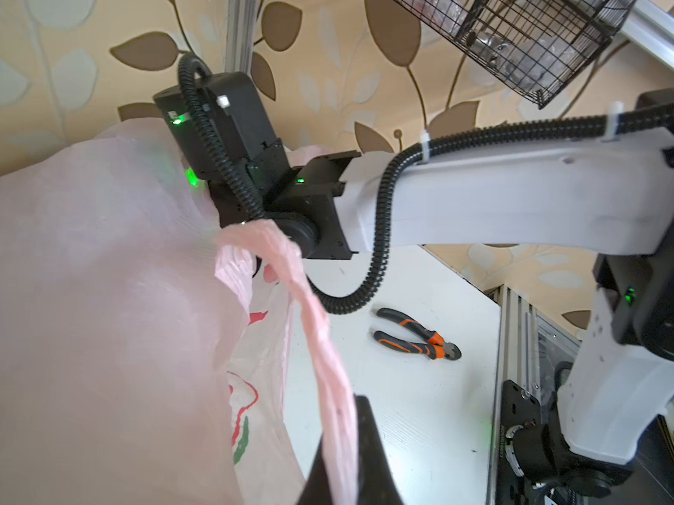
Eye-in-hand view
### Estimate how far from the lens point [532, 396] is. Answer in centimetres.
45.6 centimetres.

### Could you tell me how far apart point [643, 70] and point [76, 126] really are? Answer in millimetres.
769 millimetres.

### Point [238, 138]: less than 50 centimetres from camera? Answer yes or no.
Yes.

